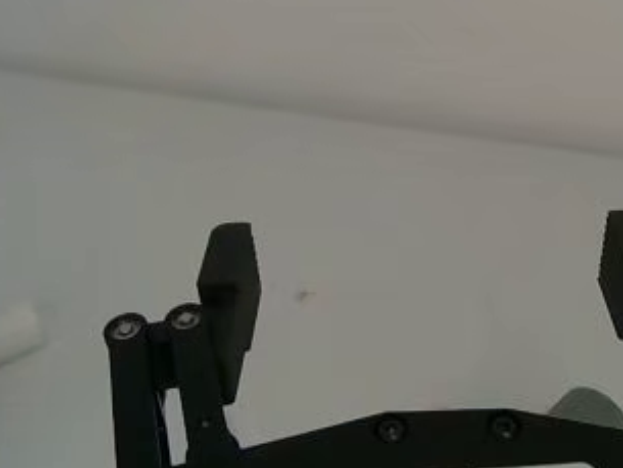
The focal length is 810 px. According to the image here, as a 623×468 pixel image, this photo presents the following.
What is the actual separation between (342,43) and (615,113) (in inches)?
6.76

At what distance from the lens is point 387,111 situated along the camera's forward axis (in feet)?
1.690

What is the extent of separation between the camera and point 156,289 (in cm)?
39.6

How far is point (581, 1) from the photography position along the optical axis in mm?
418

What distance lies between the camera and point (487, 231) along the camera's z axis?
0.427 metres

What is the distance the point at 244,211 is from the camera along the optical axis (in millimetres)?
443

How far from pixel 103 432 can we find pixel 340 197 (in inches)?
7.35

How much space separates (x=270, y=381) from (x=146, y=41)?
0.891ft

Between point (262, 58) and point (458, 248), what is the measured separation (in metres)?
0.190

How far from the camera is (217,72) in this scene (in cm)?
53.1

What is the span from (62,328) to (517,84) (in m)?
0.281

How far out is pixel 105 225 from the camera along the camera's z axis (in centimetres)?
42.9

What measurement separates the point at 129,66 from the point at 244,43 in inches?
3.26

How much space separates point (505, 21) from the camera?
44.2cm

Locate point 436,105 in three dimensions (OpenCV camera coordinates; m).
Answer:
(0.079, -0.082, 0.497)

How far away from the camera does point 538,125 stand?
0.479 m

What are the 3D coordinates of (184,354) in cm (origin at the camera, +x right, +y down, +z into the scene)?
(-2.2, 2.1, 14.7)

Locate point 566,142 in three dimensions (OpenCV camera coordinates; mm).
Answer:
(157, -57, 478)
